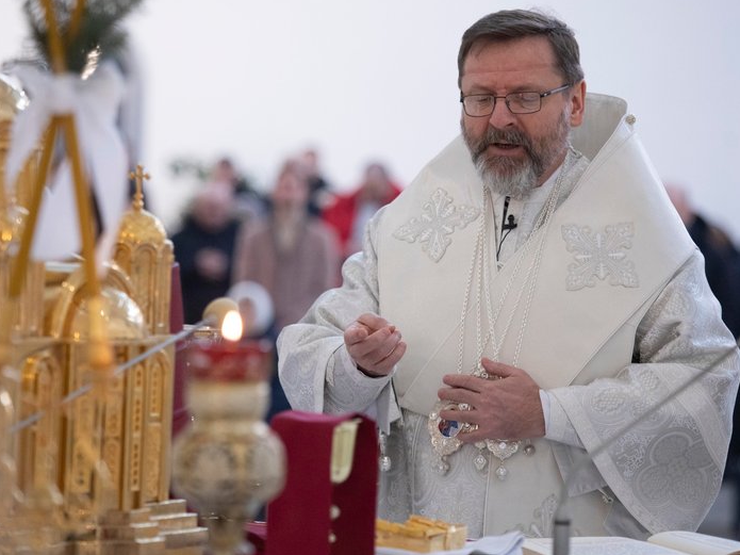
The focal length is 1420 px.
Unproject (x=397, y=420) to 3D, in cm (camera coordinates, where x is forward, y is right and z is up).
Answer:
(363, 7, -37)

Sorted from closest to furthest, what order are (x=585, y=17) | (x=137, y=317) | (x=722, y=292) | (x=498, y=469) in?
(x=137, y=317), (x=498, y=469), (x=722, y=292), (x=585, y=17)

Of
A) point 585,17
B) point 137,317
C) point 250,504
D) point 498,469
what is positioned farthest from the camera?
point 585,17

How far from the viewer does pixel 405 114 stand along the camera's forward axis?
10472mm

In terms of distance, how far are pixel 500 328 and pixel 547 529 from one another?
52 centimetres

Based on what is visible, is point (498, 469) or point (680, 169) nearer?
point (498, 469)

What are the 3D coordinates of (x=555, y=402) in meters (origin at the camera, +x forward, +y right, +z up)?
(3.35, 0.44, -0.30)

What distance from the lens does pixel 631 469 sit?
133 inches

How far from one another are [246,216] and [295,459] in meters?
6.17

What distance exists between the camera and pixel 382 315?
149 inches

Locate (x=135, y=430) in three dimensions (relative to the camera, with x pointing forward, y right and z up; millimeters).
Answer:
(2281, -375, -246)

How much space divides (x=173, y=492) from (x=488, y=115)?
4.07ft

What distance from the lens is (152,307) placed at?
2.46 metres

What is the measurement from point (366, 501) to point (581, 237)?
158 cm

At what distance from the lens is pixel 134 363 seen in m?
2.23

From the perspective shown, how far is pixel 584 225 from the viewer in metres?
3.68

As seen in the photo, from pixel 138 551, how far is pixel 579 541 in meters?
0.84

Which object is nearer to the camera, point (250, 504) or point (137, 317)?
point (250, 504)

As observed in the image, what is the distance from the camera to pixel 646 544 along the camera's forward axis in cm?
261

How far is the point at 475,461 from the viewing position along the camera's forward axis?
3.50 meters

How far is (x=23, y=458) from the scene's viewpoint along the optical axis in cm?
218

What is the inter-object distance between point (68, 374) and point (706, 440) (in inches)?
68.8

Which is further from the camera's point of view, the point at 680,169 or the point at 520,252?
the point at 680,169
